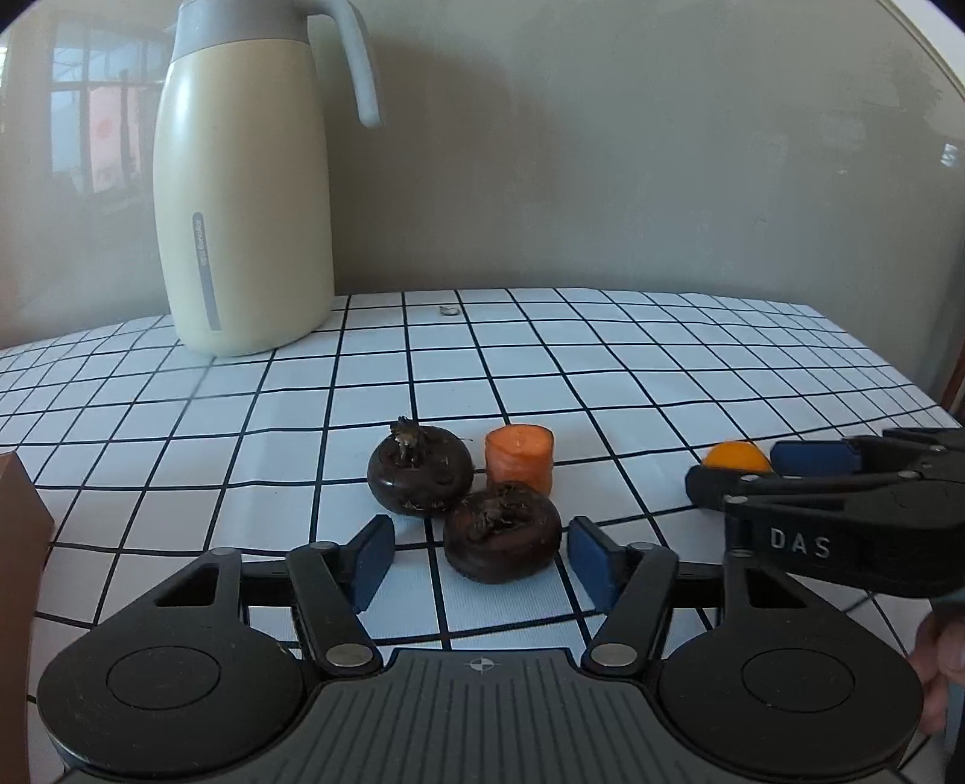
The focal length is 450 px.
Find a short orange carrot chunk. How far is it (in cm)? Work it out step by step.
Pixel: (520, 456)
Endpoints: (485, 458), (553, 461)
Span in pixels = √((553 − 485)² + (461 − 458)²) = 68 px
Physical span ≈ 2.9 cm
Distance = focal length × physical span ÷ span in pixels = 450 × 2.9 ÷ 68 = 19.2 cm
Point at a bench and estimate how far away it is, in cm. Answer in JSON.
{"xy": [664, 374], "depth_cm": 29.6}
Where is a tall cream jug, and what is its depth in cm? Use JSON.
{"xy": [242, 199], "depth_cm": 22.8}
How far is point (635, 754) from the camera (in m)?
0.041
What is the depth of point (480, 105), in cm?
32.9
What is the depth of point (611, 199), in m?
0.397
